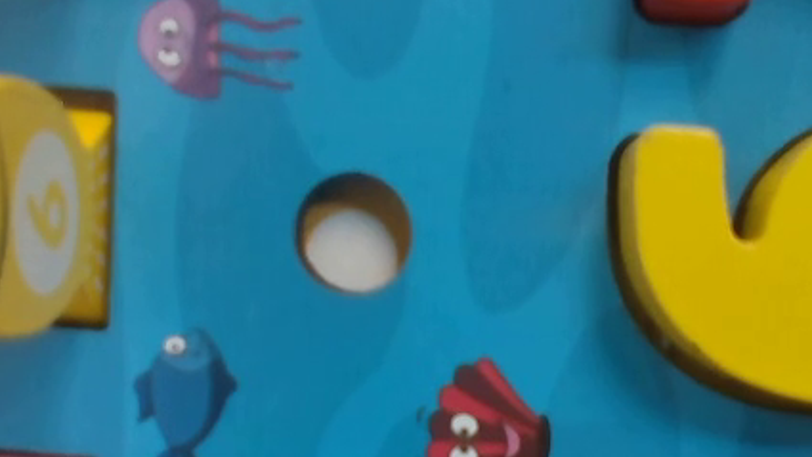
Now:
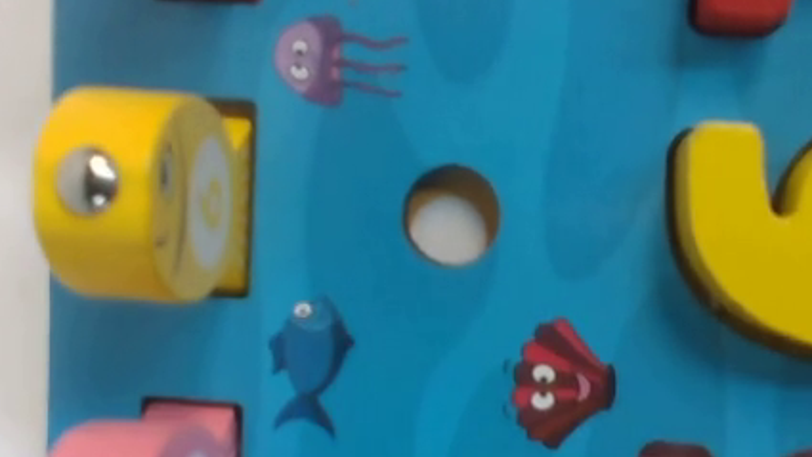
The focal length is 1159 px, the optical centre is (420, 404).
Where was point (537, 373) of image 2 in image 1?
[457, 424]
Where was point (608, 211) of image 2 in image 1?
[540, 231]
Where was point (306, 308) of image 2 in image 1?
[179, 343]
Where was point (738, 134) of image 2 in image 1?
[694, 141]
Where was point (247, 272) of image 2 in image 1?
[106, 298]
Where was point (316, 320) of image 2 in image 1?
[190, 357]
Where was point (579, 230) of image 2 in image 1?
[506, 254]
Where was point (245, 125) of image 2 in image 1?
[102, 119]
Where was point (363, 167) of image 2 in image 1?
[247, 174]
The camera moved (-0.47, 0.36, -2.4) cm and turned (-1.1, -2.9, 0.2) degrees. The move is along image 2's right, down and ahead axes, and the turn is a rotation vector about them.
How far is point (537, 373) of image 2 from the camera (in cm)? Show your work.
Same point in image 1: (457, 424)
Lens distortion: small
With the camera's turn undone = (457, 424) rotated by (1.1, 2.9, -0.2) degrees = (516, 402)
Parallax in y = 402 - 373 = 29 px
Pixels from centre = 402 - 404 = -2 px
Depth = (focal length * move down - pixels from centre * move ahead) / parallax = (1159 * 0.36 - (-2) * (-2.4)) / 29 = (417.24 - 4.8) / 29 = 412.44 / 29 = 14.2 cm
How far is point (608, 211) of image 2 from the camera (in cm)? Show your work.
Same point in image 1: (540, 231)
Lens distortion: small
With the camera's turn undone = (540, 231) rotated by (1.1, 2.9, -0.2) degrees = (599, 206)
Parallax in x = 599 - 608 = -9 px, too small to triangulate
Depth by eye ~ 13.9 cm
